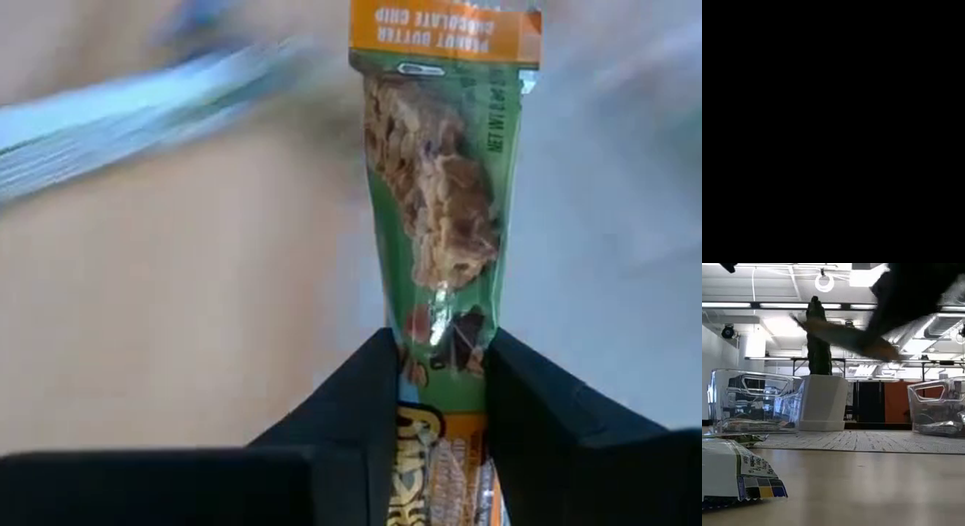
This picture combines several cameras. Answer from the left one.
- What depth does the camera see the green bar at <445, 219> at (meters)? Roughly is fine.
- around 0.09 m
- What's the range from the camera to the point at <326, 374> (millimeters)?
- around 208 mm
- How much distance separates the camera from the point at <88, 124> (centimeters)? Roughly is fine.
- around 21 cm
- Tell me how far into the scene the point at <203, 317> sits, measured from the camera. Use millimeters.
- around 204 mm
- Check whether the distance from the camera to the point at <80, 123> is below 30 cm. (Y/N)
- Y
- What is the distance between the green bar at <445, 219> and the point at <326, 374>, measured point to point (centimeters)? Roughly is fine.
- around 13 cm
